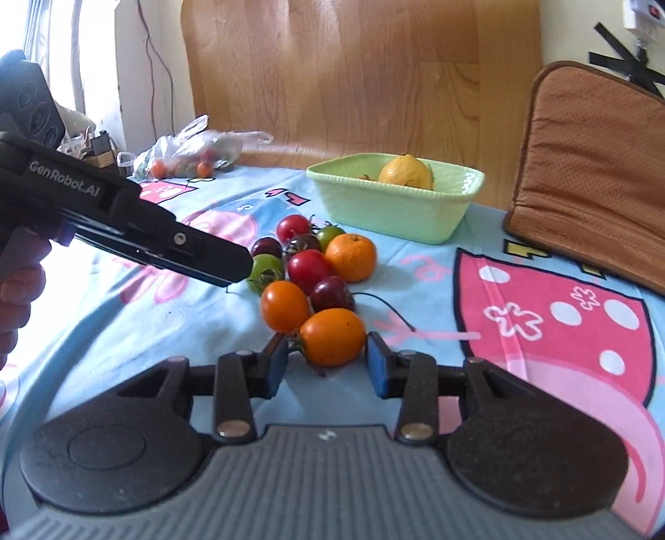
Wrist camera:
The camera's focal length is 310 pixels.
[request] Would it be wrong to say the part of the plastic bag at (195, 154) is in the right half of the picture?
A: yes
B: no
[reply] A
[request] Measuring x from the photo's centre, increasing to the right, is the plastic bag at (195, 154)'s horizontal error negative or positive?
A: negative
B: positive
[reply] A
